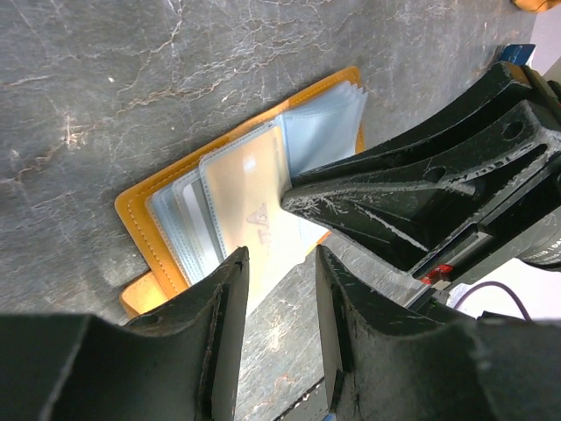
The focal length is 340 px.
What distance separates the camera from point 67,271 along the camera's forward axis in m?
0.13

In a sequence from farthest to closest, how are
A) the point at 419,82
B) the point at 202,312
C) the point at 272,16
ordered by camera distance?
the point at 419,82, the point at 272,16, the point at 202,312

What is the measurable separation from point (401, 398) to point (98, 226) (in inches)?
4.85

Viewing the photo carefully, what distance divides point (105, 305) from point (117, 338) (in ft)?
0.40

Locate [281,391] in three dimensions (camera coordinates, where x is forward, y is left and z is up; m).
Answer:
(0.271, 0.003, -0.143)

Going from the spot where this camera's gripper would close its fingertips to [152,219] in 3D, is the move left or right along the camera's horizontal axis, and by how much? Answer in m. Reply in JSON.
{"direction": "left", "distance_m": 0.054}

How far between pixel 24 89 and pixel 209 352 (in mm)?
99

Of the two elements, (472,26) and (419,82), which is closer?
(419,82)

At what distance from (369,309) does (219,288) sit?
0.04 meters

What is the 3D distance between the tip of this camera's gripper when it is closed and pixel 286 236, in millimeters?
57

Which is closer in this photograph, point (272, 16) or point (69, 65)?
point (69, 65)

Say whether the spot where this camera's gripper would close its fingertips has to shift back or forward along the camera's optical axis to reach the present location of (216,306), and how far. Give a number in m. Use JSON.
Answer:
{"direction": "back", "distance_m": 0.063}

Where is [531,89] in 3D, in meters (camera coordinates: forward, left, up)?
(0.142, -0.103, 0.051)

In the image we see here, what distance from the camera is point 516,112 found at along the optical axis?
0.431 ft

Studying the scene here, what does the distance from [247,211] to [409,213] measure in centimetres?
8.3

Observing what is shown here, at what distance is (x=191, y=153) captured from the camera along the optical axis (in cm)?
15.1

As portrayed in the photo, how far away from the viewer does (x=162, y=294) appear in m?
0.16

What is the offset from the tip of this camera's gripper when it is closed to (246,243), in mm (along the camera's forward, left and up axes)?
(32, 19, 3)

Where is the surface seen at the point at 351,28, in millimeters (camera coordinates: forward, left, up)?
(209, -40, 112)

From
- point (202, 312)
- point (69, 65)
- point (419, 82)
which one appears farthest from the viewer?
point (419, 82)

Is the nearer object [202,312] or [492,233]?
[202,312]

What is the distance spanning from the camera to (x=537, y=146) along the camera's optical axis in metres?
0.12

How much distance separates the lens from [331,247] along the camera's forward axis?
0.26m

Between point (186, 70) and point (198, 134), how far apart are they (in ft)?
0.09

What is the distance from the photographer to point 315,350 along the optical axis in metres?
0.29

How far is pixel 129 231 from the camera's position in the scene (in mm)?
139

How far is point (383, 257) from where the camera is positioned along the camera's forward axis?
0.19 metres
